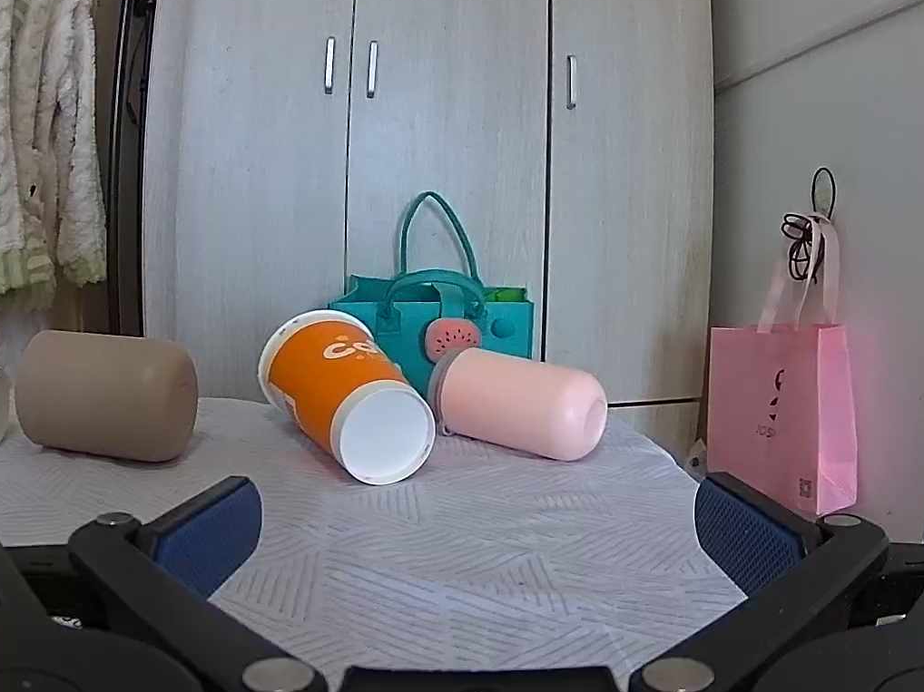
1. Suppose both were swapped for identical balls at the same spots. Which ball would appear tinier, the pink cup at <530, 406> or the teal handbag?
the teal handbag
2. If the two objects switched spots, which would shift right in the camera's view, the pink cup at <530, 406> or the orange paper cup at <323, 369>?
the orange paper cup
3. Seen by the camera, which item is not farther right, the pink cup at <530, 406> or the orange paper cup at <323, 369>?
the orange paper cup
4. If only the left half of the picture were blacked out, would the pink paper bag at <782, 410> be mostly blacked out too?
no
